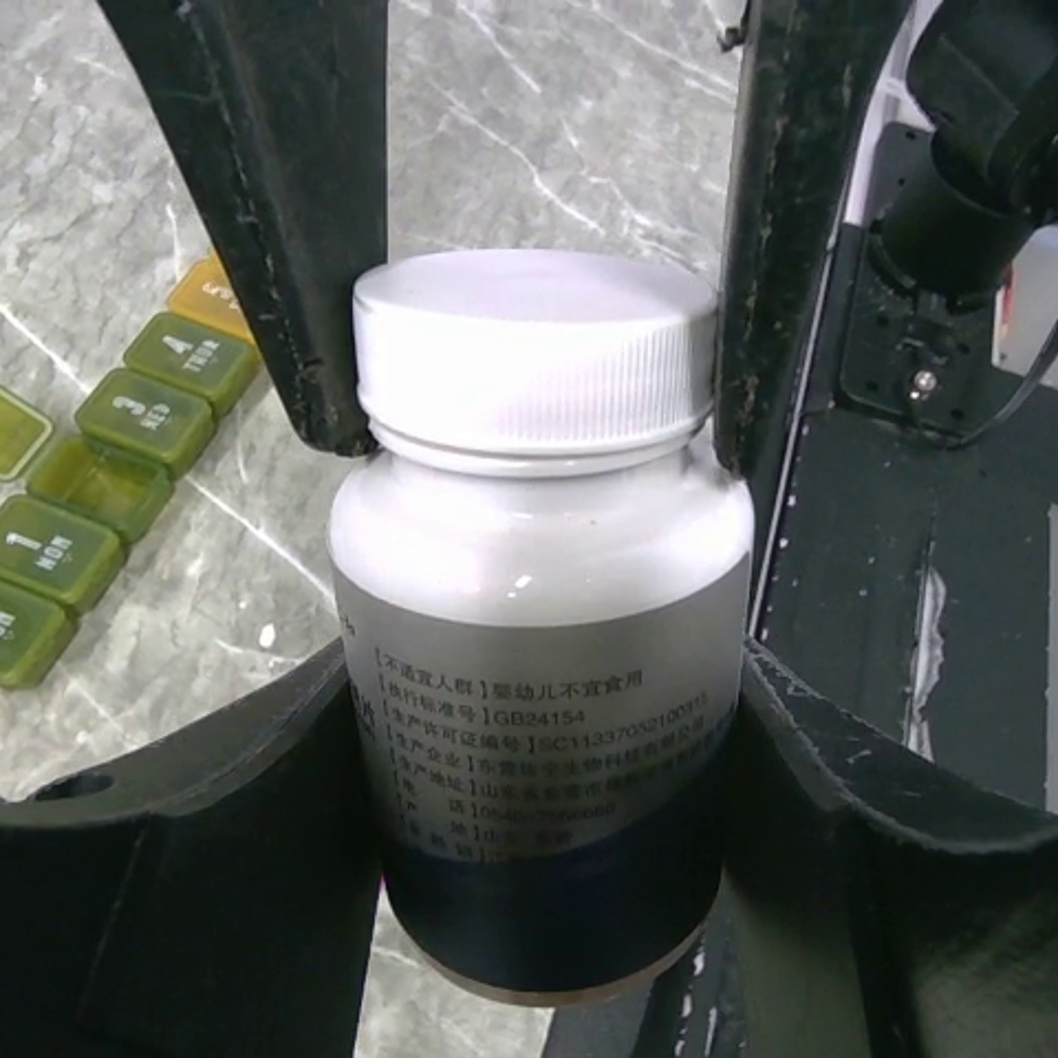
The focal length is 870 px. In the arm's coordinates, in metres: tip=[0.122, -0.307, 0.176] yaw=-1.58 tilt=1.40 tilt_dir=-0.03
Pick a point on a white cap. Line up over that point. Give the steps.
White cap: pixel (494, 351)
Where the gripper would land: (562, 636)
Offset right in the image ≈ -0.014 m
Offset up in the image ≈ -0.006 m, after correcting for the viewing angle (in raw pixels, the point is above the landing spot)
Image right, in the arm's axes = (cos(yaw), sin(yaw)) = (cos(-1.58), sin(-1.58)) = (-0.009, -1.000)
Image up, in the arm's axes = (-sin(yaw), cos(yaw)) = (1.000, -0.009)
Move = offset right × image right + offset up × image up = -0.014 × (-0.009, -1.000) + (-0.006) × (1.000, -0.009) = (-0.006, 0.014) m
Target = tip + move = (0.122, -0.307) + (-0.006, 0.014) = (0.116, -0.293) m
Distance to move = √((-0.006)² + 0.014²) = 0.015 m
Lined up to begin with (within 0.02 m)? 0.015 < 0.02, so yes
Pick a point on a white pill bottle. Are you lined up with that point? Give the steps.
White pill bottle: pixel (543, 538)
Where the gripper would land: (562, 636)
Offset right in the image ≈ -0.008 m
Offset up in the image ≈ -0.017 m, after correcting for the viewing angle (in raw pixels, the point is above the landing spot)
Image right, in the arm's axes = (cos(yaw), sin(yaw)) = (cos(-1.58), sin(-1.58)) = (-0.009, -1.000)
Image up, in the arm's axes = (-sin(yaw), cos(yaw)) = (1.000, -0.009)
Move = offset right × image right + offset up × image up = -0.008 × (-0.009, -1.000) + (-0.017) × (1.000, -0.009) = (-0.017, 0.008) m
Target = tip + move = (0.122, -0.307) + (-0.017, 0.008) = (0.105, -0.299) m
Distance to move = √((-0.017)² + 0.008²) = 0.019 m
Lined up (within 0.02 m)? 0.019 < 0.02, so yes
